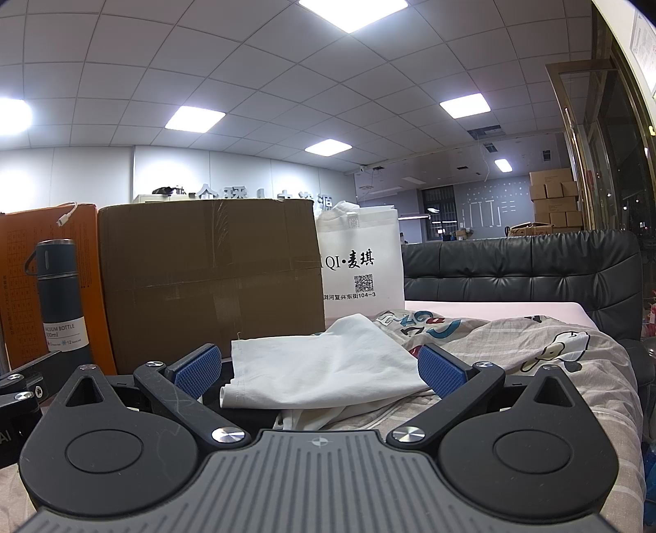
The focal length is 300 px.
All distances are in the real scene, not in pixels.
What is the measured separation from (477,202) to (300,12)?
5.228 m

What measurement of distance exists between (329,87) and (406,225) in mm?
3542

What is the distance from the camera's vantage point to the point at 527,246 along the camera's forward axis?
1.259 meters

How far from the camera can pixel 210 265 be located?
1.621 feet

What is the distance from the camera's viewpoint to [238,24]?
1.634m

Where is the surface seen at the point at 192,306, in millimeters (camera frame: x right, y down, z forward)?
(-206, 56, 475)

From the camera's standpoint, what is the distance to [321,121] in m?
3.666

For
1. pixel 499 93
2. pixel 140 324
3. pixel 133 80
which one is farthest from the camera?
pixel 499 93

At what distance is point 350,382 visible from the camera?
290 mm

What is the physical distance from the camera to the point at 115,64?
1.655 meters

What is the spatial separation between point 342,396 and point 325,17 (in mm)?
2323

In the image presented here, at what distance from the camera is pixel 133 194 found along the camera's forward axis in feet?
11.080

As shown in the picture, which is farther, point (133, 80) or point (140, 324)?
point (133, 80)

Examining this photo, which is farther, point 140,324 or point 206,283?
point 206,283

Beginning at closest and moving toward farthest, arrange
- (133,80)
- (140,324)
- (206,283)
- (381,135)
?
(140,324)
(206,283)
(133,80)
(381,135)

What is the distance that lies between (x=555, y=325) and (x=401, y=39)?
8.608 ft

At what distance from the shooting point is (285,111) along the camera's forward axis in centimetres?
328.1

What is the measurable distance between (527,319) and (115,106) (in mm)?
3526

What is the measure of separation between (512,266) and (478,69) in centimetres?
227.0

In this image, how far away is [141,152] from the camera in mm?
3429

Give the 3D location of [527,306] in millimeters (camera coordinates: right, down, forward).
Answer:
(493, 79, 597)

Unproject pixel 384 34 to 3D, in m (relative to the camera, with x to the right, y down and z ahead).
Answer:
(0.536, -1.918, 1.869)

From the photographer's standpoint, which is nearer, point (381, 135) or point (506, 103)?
point (506, 103)
